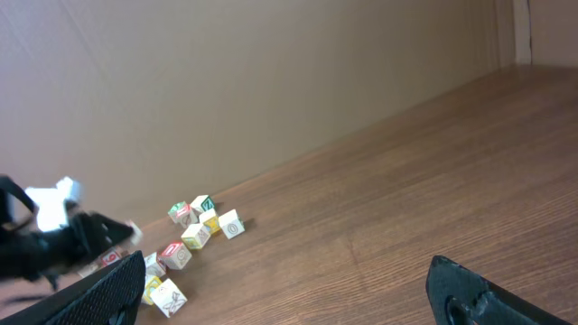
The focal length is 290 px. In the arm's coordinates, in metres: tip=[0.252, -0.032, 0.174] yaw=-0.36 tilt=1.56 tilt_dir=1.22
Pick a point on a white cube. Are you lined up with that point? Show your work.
White cube: pixel (229, 221)
Where the gripper would land if lowered vertically: below the image
Error right in the image ≈ -0.166 m
Error up in the image ≈ 0.305 m
Image right, in the arm's axes = (cos(yaw), sin(yaw)) = (cos(-0.36), sin(-0.36)) = (0.936, -0.352)
Image up, in the arm's axes = (-sin(yaw), cos(yaw)) = (0.352, 0.936)
Move = error right × image right + error up × image up = -0.166 × (0.936, -0.352) + 0.305 × (0.352, 0.936) = (-0.048, 0.344) m
New position = tip + move = (0.252, -0.032) + (-0.048, 0.344) = (0.204, 0.312) m
Distance to move = √((-0.048)² + 0.344²) = 0.347 m
Lined up (within 0.02 m)? 0.347 ≥ 0.02, so no
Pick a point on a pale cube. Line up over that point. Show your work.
Pale cube: pixel (195, 236)
Where the gripper would land if lowered vertically: below the image
Error right in the image ≈ -0.230 m
Error up in the image ≈ 0.302 m
Image right, in the arm's axes = (cos(yaw), sin(yaw)) = (cos(-0.36), sin(-0.36)) = (0.936, -0.352)
Image up, in the arm's axes = (-sin(yaw), cos(yaw)) = (0.352, 0.936)
Move = error right × image right + error up × image up = -0.230 × (0.936, -0.352) + 0.302 × (0.352, 0.936) = (-0.109, 0.364) m
New position = tip + move = (0.252, -0.032) + (-0.109, 0.364) = (0.143, 0.332) m
Distance to move = √((-0.109)² + 0.364²) = 0.380 m
Already lined up (within 0.02 m)? 0.380 ≥ 0.02, so no
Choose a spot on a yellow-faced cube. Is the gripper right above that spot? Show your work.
Yellow-faced cube: pixel (209, 217)
Where the gripper would land if lowered vertically: below the image
Error right in the image ≈ -0.210 m
Error up in the image ≈ 0.337 m
Image right, in the arm's axes = (cos(yaw), sin(yaw)) = (cos(-0.36), sin(-0.36)) = (0.936, -0.352)
Image up, in the arm's axes = (-sin(yaw), cos(yaw)) = (0.352, 0.936)
Move = error right × image right + error up × image up = -0.210 × (0.936, -0.352) + 0.337 × (0.352, 0.936) = (-0.078, 0.389) m
New position = tip + move = (0.252, -0.032) + (-0.078, 0.389) = (0.174, 0.357) m
Distance to move = √((-0.078)² + 0.389²) = 0.397 m
Lined up (within 0.02 m)? 0.397 ≥ 0.02, so no
